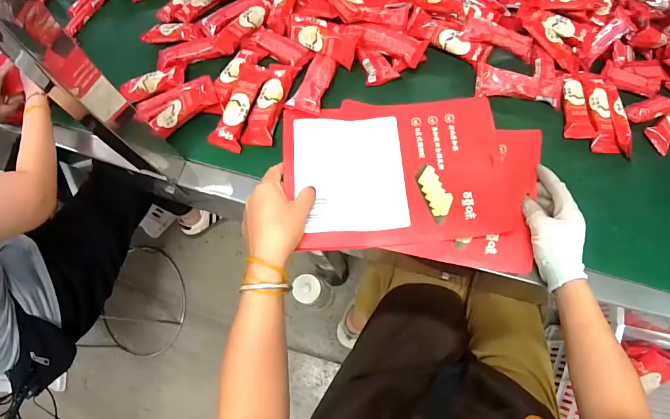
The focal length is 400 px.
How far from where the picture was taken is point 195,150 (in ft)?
1.90

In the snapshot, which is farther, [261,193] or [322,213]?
[322,213]

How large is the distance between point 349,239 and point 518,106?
1.116 feet

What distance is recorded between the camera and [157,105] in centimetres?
58.7

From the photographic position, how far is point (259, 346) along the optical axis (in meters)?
0.40

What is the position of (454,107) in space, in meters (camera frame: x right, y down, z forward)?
(0.168, -0.149, 0.549)

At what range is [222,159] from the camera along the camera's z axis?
567mm

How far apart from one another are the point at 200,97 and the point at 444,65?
398mm

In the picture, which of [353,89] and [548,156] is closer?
[548,156]

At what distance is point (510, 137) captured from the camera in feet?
1.71

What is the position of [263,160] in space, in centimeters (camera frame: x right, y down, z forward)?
(-10.1, -6.8, 55.5)

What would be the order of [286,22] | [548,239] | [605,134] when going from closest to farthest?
[548,239] → [605,134] → [286,22]

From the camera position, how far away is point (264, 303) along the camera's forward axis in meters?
0.41

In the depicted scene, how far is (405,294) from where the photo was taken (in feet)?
2.08

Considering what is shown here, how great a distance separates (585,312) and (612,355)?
0.06 metres

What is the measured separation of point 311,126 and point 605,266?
1.639 feet

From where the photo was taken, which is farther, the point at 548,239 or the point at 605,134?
the point at 605,134

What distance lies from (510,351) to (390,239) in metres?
0.26

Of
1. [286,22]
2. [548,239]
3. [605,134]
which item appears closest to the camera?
[548,239]

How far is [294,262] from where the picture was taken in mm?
1138

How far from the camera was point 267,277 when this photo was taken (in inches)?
16.20

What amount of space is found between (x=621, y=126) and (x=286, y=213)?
50.7cm

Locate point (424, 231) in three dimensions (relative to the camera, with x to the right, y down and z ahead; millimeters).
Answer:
(113, 28, 502)
